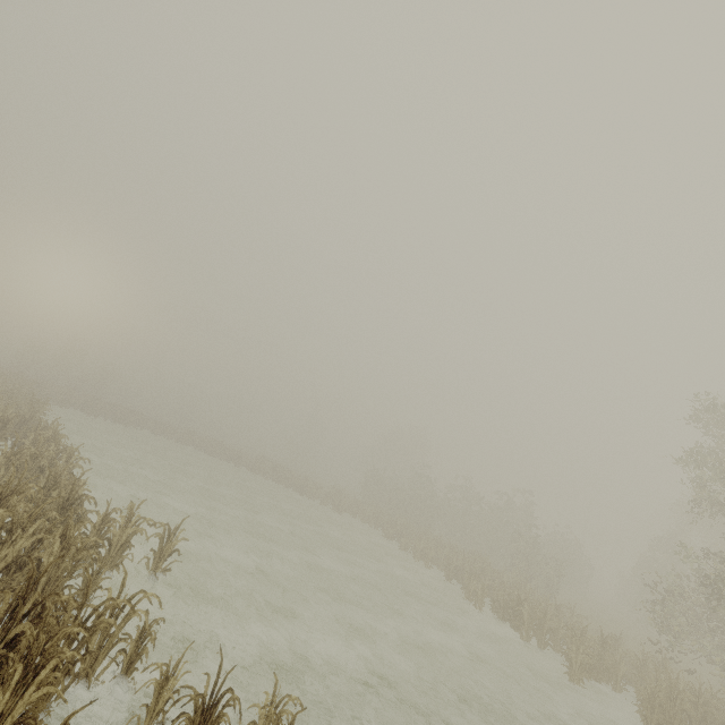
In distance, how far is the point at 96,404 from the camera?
34.0m

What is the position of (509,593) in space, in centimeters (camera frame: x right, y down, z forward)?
(672, 1055, 1659)

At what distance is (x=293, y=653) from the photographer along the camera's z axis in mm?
8391

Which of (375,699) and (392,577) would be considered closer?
(375,699)

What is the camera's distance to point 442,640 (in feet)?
40.6

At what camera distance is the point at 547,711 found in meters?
9.88

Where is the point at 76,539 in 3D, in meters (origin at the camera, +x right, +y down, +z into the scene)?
(-4.95, 3.07, 6.27)

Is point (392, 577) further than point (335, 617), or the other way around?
point (392, 577)

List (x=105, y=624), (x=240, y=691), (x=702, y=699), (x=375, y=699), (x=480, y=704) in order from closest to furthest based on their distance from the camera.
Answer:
(x=105, y=624) → (x=240, y=691) → (x=375, y=699) → (x=480, y=704) → (x=702, y=699)

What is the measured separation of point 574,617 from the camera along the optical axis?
1606 cm

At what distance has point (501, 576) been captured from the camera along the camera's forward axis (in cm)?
2030

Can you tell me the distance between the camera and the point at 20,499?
668 cm

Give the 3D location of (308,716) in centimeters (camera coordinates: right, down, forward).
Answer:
(-97, 638, 654)

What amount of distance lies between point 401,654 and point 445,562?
12776 mm

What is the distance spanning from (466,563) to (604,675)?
28.8 ft

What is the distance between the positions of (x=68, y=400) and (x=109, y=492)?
2353 centimetres

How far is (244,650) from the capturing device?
7.80 meters

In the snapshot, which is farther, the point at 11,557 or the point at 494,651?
the point at 494,651

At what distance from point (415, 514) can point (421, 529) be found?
21.9 ft

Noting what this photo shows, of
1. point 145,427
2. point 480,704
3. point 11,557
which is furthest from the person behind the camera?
point 145,427

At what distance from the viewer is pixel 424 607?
15.6 m
